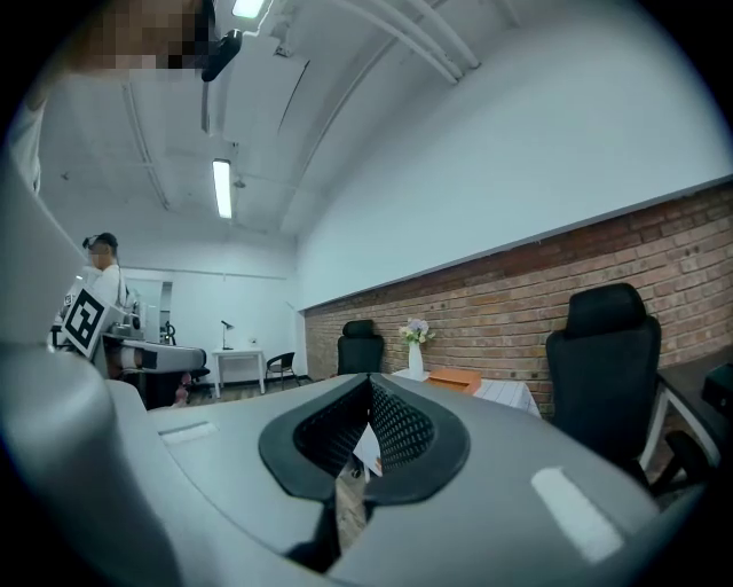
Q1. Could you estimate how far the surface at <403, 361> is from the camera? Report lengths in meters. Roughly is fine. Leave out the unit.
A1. 1.3

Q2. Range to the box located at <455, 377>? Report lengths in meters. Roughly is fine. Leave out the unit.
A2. 0.8

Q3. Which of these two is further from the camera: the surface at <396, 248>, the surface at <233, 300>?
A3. surface at <233, 300>

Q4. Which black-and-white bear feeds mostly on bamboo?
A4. The giant panda

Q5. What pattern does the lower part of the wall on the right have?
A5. Brick pattern

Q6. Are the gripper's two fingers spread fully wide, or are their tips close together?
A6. The fingertips are close together, so the gripper looks closed or nearly closed.

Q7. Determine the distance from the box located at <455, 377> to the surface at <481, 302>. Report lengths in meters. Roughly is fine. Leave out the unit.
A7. 0.4

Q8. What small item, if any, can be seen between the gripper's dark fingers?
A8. A small white pointed piece

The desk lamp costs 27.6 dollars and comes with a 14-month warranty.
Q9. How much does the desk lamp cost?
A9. The desk lamp costs 27.6 dollars.

